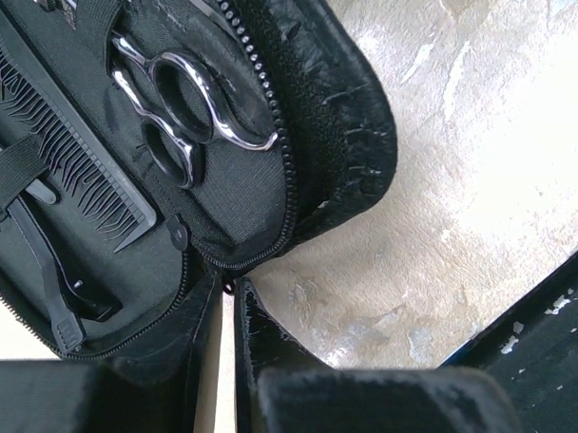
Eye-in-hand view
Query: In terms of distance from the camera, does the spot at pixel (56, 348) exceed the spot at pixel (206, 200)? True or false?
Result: True.
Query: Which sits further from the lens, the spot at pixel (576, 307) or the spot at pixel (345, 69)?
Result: Looking at the spot at pixel (345, 69) and the spot at pixel (576, 307), the one further back is the spot at pixel (576, 307).
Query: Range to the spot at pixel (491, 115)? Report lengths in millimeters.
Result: From the lens, the spot at pixel (491, 115) is about 130 millimetres away.
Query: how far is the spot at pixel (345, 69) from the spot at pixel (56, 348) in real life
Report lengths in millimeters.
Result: In the real scene, the spot at pixel (56, 348) and the spot at pixel (345, 69) are separated by 162 millimetres, point to point.
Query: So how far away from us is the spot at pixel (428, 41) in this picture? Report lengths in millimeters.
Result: Measured from the camera, the spot at pixel (428, 41) is 129 millimetres away.
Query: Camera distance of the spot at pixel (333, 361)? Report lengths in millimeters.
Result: The camera is separated from the spot at pixel (333, 361) by 157 millimetres.
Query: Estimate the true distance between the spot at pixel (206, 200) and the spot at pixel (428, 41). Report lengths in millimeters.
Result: The vector from the spot at pixel (206, 200) to the spot at pixel (428, 41) has a length of 85 millimetres.
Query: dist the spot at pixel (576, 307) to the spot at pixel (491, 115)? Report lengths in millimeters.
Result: Going straight from the spot at pixel (576, 307) to the spot at pixel (491, 115) covers 65 millimetres.
